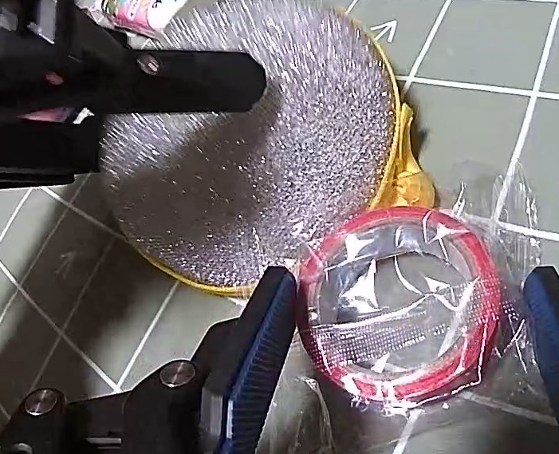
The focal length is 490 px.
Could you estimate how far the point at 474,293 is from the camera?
0.342 feet

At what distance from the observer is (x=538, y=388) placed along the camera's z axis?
3.96 inches

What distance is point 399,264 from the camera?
0.12m

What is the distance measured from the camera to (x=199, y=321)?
158 millimetres

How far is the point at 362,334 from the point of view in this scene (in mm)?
112

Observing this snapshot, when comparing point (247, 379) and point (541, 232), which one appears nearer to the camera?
point (247, 379)

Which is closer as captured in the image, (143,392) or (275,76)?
(143,392)

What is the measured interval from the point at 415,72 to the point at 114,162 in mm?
117

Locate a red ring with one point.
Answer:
[401, 309]

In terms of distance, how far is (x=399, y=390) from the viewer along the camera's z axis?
0.10m

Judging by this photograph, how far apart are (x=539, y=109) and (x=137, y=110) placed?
12.1 cm

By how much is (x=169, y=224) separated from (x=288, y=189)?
0.145 ft

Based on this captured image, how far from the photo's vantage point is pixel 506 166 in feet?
0.43

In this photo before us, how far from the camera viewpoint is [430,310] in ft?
0.35

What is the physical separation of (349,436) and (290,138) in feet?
0.29

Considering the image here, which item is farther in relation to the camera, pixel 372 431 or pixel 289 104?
pixel 289 104

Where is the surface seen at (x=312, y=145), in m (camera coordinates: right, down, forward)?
(0.010, -0.024, 0.146)

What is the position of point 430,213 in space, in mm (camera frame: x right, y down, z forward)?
(37, -3, 116)
